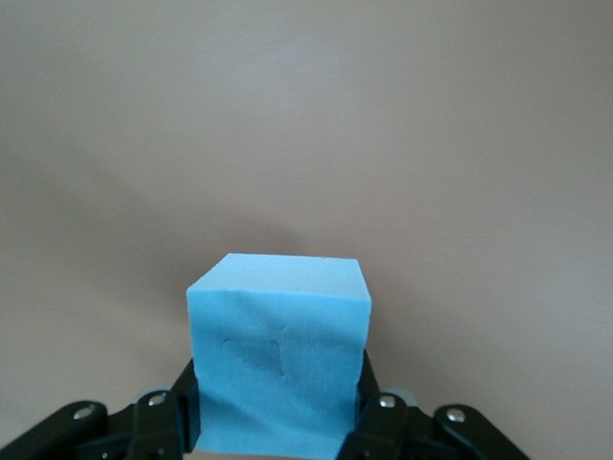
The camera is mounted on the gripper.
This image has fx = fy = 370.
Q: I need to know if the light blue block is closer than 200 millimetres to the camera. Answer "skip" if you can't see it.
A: yes
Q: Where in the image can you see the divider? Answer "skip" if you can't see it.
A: skip
